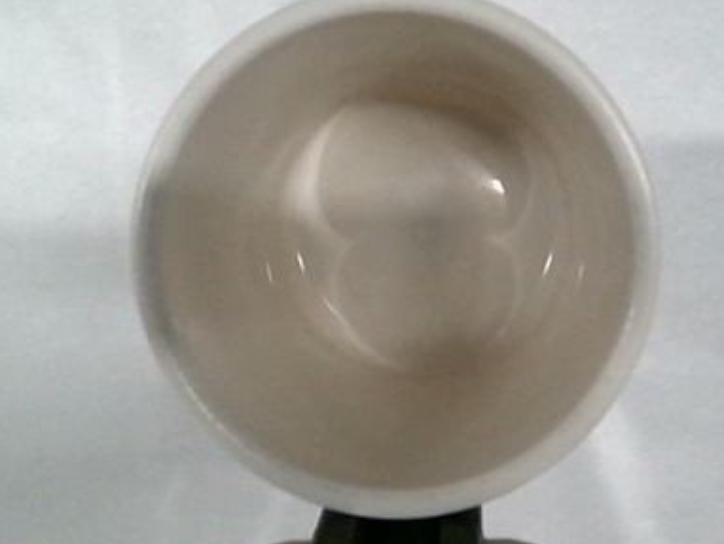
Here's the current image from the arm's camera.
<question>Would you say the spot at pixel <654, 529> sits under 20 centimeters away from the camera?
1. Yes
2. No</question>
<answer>2</answer>
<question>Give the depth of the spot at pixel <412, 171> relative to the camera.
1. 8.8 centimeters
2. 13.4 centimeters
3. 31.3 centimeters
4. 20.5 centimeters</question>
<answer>4</answer>
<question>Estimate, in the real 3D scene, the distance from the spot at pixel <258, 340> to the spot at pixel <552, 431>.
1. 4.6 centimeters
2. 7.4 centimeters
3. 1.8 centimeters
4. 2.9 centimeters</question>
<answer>2</answer>
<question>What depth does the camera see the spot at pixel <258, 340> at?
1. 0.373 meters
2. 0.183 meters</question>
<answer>2</answer>
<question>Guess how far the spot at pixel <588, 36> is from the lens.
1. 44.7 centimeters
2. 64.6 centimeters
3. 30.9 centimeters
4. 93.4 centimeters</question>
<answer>3</answer>
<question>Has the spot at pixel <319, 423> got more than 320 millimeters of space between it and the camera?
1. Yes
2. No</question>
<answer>2</answer>
